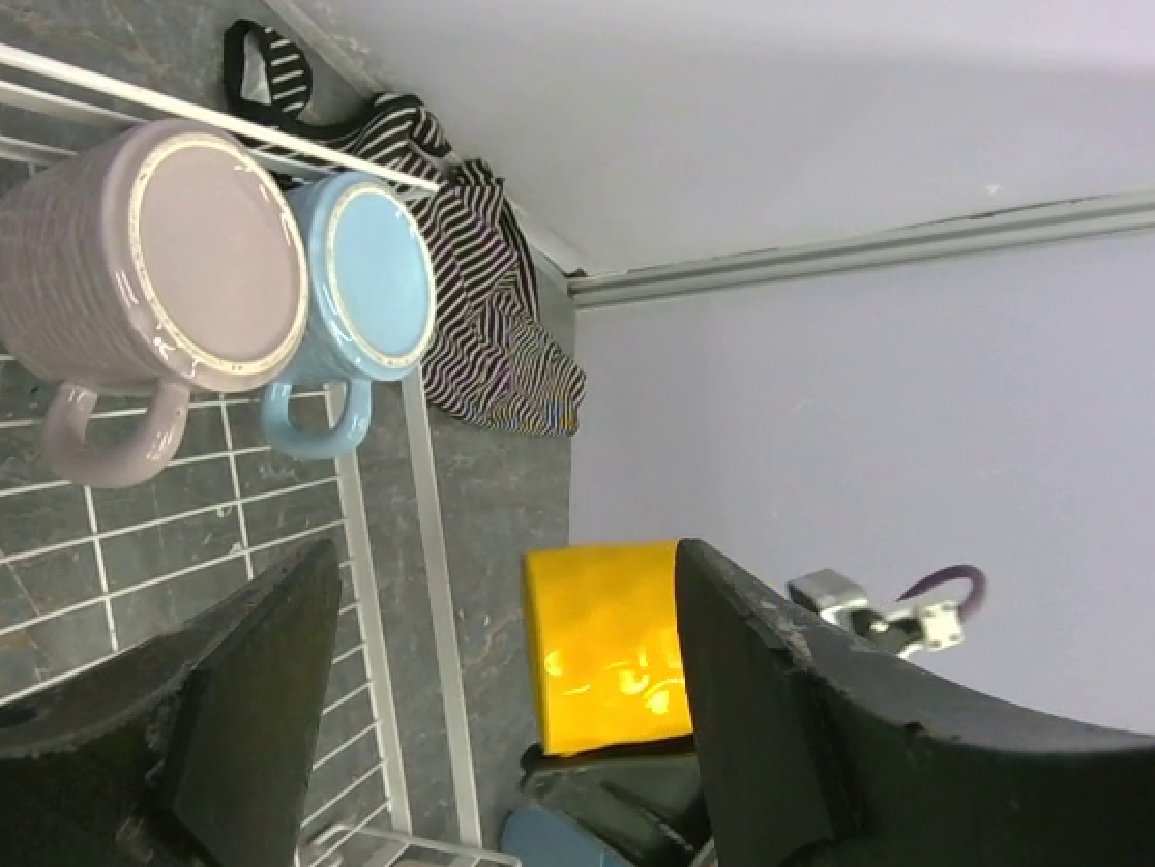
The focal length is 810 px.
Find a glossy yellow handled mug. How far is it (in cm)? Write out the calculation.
Position in the image: (601, 615)
Edges: (598, 547), (614, 743)
Span in the image = sqrt((614 - 598)^2 + (743 - 547)^2) = 197 px
Physical span ≈ 8.0 cm
Distance from the camera = focal length * physical span / span in the image = 810 * 8.0 / 197 = 32.9 cm
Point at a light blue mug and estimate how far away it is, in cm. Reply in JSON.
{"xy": [371, 276], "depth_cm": 39.0}
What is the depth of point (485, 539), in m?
0.745
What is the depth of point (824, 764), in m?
0.077
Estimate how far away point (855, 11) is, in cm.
53.3
